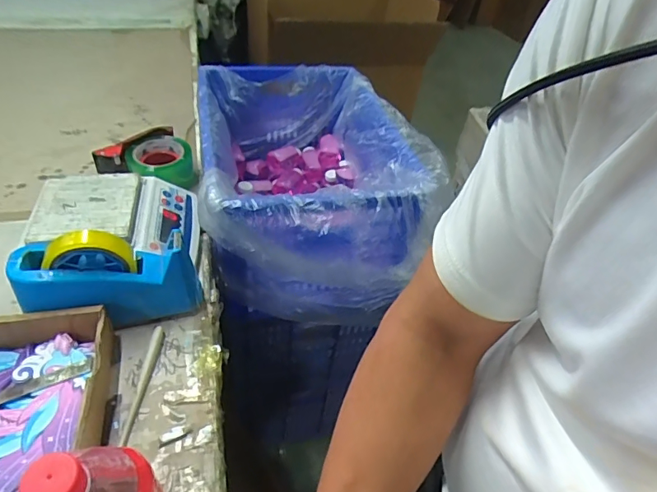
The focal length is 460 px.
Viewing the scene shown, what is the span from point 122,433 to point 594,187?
0.49 metres

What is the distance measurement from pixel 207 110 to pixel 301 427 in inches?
31.77

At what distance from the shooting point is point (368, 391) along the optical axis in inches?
12.61

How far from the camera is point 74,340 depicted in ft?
1.76

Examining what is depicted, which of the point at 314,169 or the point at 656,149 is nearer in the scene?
the point at 656,149

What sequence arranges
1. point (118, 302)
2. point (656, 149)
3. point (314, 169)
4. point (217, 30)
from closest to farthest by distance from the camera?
1. point (656, 149)
2. point (118, 302)
3. point (314, 169)
4. point (217, 30)

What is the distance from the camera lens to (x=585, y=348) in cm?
21.3

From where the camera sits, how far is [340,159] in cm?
107.5

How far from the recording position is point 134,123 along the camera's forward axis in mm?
957

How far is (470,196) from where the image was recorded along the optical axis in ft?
0.89

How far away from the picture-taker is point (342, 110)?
40.61 inches

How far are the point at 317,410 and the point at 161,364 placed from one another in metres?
0.69

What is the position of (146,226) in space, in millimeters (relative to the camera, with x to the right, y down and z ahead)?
(-253, -27, 637)

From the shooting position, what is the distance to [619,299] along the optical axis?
0.20 metres

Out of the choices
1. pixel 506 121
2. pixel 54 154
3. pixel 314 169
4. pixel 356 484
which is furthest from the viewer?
pixel 314 169

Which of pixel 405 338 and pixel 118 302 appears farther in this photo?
pixel 118 302

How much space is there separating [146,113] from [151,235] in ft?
1.52

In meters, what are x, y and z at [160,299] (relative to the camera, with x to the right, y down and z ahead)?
(-0.211, 0.068, 0.578)

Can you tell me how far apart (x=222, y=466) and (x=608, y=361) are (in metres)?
0.40

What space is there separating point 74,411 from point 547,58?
0.51 metres

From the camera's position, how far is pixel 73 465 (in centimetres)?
25.7

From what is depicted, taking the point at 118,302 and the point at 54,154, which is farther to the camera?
the point at 54,154

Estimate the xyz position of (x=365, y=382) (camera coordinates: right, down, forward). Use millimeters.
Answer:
(26, 95, 322)
